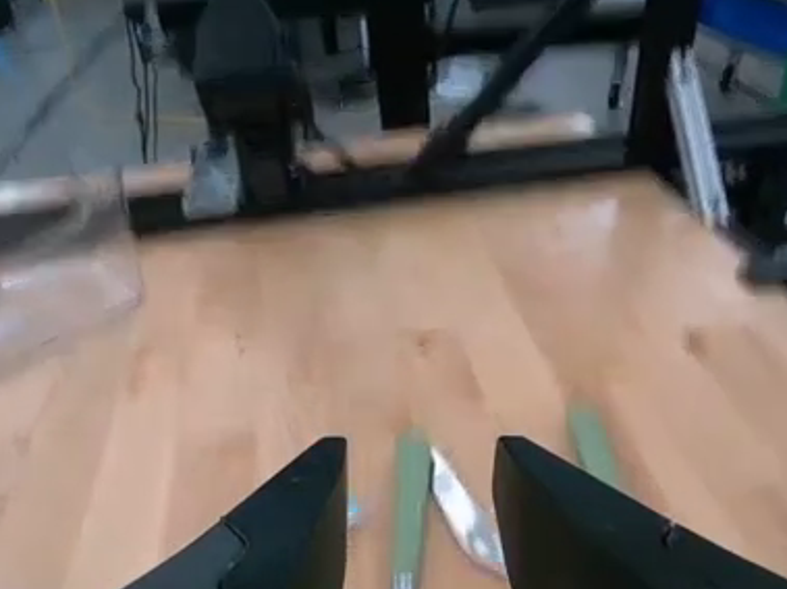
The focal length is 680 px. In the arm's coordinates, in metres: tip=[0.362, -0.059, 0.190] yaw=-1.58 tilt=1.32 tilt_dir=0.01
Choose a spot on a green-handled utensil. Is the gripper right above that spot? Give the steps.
Green-handled utensil: at (401, 525)
Going straight down, the gripper lands: below the picture
Gap right in the picture ≈ -0.007 m
Gap up in the picture ≈ 0.152 m
Picture right, in the arm's axes = (cos(yaw), sin(yaw)) = (cos(-1.58), sin(-1.58)) = (-0.009, -1.000)
Picture up, in the arm's axes = (-sin(yaw), cos(yaw)) = (1.000, -0.009)
Move = gap right × picture right + gap up × picture up = -0.007 × (-0.009, -1.000) + 0.152 × (1.000, -0.009) = (0.152, 0.006) m
Goal = tip + move = (0.362, -0.059) + (0.152, 0.006) = (0.514, -0.053) m
Length of the move = √(0.152² + 0.006²) = 0.152 m
Lined up (within 0.02 m)? 0.152 ≥ 0.02, so no
